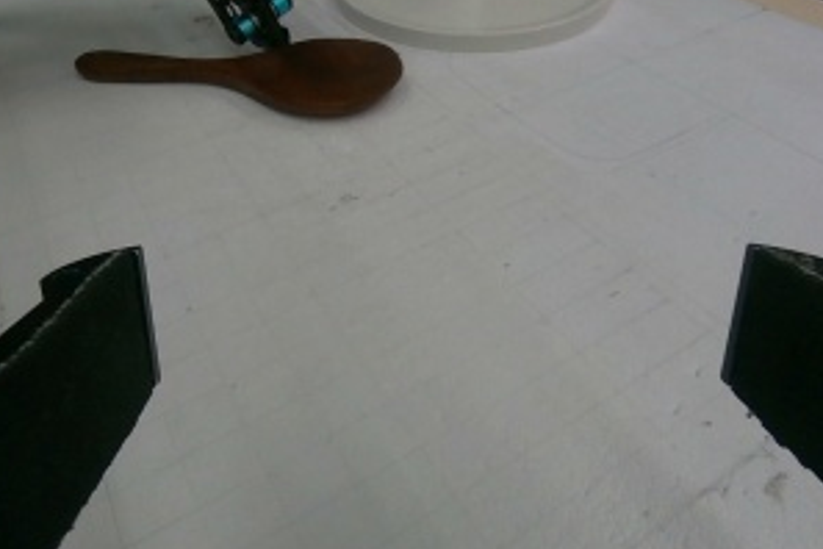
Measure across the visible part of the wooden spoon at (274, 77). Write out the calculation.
Actual size: about 20.2 cm
Edges: (87, 77), (397, 77)
Size in pixels = 397 - 87 = 310 px
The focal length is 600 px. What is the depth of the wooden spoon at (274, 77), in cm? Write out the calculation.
Distance = focal length * actual size / size in pixels = 600 * 20.2 / 310 = 39.1 cm
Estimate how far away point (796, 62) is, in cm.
36.1
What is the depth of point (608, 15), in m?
0.42
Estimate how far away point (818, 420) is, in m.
0.07
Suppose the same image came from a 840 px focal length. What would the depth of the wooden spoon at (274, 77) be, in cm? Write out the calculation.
Distance = focal length * actual size / size in pixels = 840 * 20.2 / 310 = 54.7 cm
